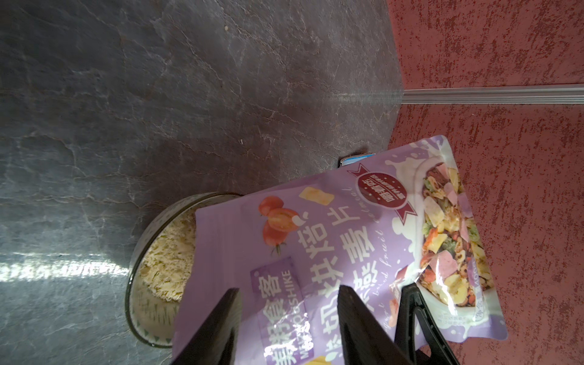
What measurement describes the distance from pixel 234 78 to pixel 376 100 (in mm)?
428

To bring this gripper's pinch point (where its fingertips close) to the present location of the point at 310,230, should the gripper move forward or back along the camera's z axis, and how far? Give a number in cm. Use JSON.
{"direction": "forward", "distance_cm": 3.6}

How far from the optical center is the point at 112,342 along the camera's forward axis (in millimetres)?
175

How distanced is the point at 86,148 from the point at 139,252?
0.08 meters

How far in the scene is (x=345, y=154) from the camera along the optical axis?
17.80 inches

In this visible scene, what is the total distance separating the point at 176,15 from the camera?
16.2 cm

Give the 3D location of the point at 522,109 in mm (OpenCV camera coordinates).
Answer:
(648, -186, 569)

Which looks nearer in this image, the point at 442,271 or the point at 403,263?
the point at 403,263

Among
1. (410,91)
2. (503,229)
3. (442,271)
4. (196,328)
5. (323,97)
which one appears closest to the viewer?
(196,328)

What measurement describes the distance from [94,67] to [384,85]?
1.911 ft

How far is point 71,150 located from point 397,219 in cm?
22.4

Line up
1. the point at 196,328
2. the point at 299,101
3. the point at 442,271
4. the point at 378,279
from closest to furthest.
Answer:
the point at 196,328, the point at 378,279, the point at 442,271, the point at 299,101

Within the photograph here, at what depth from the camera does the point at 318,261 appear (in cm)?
12.1

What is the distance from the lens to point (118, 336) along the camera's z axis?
177 mm

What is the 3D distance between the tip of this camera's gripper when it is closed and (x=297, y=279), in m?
0.02

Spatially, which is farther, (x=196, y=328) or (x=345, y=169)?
(x=345, y=169)

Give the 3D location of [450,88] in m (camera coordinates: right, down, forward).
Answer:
(0.513, -0.276, 0.651)

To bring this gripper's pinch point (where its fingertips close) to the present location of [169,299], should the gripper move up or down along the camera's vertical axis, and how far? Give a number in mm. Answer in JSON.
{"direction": "down", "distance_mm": 39}

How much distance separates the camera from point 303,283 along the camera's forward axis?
0.12 metres

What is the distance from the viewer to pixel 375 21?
42.7 cm

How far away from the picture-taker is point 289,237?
0.13 m

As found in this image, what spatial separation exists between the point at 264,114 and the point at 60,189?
186 mm

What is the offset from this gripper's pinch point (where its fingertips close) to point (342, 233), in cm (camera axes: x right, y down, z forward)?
(3.4, -1.9, 3.6)

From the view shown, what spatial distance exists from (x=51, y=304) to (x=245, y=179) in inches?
6.90

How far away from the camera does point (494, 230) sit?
0.54 m

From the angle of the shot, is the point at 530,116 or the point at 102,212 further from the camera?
the point at 530,116

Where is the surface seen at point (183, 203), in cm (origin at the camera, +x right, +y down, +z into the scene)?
(-7.3, 1.5, 14.1)
